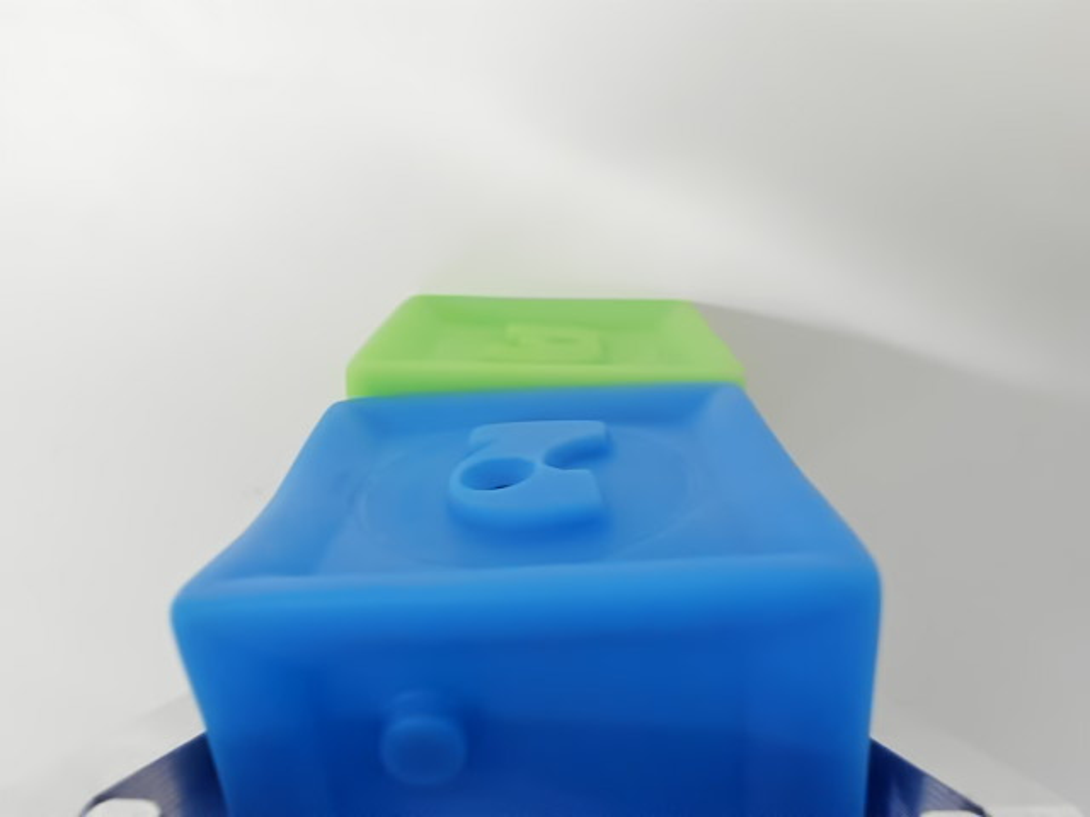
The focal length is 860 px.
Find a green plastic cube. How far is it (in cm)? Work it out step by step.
Pixel: (445, 341)
Endpoints: (363, 347), (716, 336)
Apparent size = sqrt((716 - 363)**2 + (347 - 336)**2) = 353 px
Physical size ~ 5.5 cm
Depth = focal length * physical size / apparent size = 860 * 5.5 / 353 = 13.4 cm
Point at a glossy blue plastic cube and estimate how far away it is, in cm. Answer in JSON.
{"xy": [550, 603], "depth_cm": 6.9}
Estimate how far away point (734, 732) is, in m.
0.074
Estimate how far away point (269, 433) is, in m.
0.170
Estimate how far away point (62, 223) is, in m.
0.158
